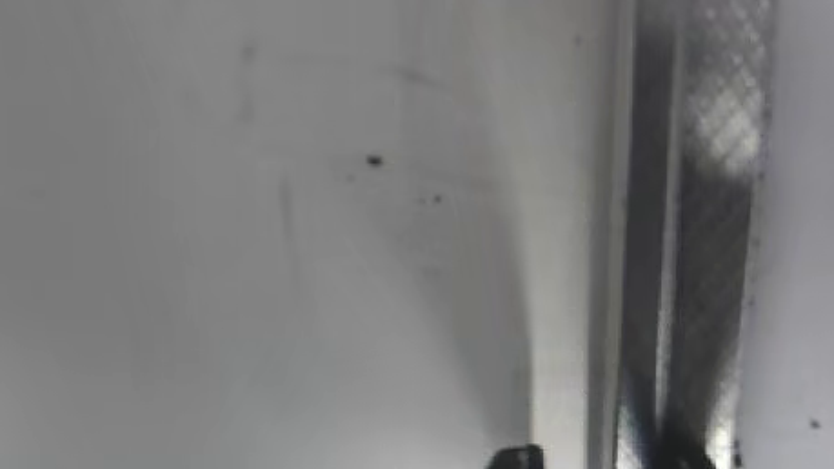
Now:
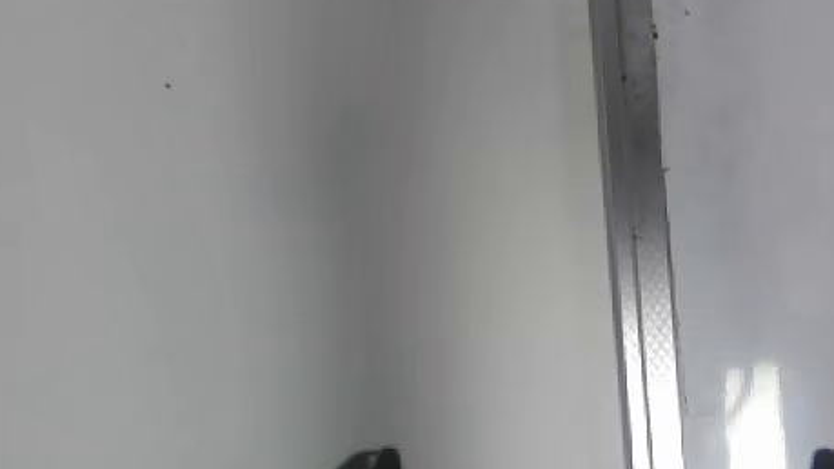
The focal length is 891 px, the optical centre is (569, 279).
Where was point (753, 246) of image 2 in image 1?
out of view
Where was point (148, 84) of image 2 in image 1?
out of view
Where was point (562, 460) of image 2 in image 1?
out of view
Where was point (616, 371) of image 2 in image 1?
out of view
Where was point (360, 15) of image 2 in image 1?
[33, 307]
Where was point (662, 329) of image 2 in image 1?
out of view
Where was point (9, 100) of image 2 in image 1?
out of view
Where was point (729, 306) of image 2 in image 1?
out of view
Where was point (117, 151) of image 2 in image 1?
out of view
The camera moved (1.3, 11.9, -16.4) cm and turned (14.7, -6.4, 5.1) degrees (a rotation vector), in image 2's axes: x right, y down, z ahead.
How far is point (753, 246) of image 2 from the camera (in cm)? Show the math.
In image 1: out of view, so can't triangulate
Depth ~ 27.4 cm
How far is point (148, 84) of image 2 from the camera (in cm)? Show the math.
In image 1: out of view, so can't triangulate
Depth ~ 28.1 cm
